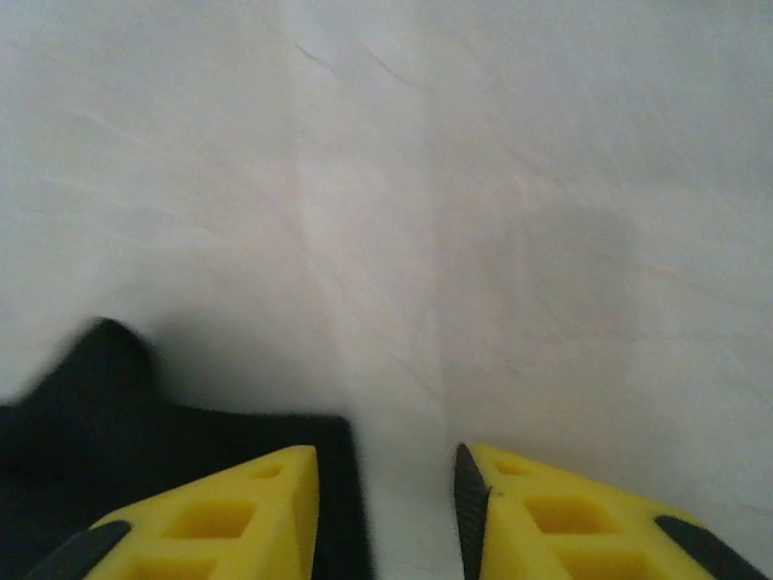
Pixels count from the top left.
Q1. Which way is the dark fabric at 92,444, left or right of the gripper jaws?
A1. left

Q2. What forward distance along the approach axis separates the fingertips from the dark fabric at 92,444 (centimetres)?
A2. around 1.0 cm

